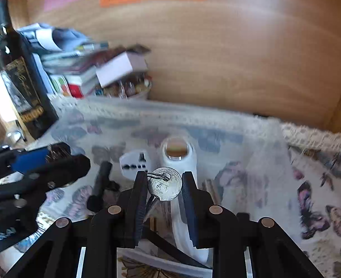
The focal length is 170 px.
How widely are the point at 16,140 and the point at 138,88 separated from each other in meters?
0.305

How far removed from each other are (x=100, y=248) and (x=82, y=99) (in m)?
0.278

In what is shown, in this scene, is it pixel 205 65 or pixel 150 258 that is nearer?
pixel 150 258

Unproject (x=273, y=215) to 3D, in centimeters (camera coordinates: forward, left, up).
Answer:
(15.9, -11.9, -8.8)

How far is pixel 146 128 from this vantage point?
0.276m

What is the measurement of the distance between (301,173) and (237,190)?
112mm

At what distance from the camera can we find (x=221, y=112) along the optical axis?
27.0cm

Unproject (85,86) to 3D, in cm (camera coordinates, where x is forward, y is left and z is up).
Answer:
(27.3, 15.1, 9.4)

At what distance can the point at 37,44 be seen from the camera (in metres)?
0.202

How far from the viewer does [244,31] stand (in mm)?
231

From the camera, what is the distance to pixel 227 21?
228mm

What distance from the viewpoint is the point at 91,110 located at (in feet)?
0.908

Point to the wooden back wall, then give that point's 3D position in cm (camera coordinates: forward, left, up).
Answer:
[251, 56], at (25.6, -14.5, 14.3)

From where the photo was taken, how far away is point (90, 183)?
19.7 cm

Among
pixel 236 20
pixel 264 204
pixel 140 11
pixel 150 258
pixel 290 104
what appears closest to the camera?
pixel 150 258

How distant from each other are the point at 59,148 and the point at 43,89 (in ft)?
0.706

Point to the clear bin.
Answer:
(265,146)

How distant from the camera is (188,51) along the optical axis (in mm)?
283

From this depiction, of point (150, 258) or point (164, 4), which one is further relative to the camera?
point (164, 4)
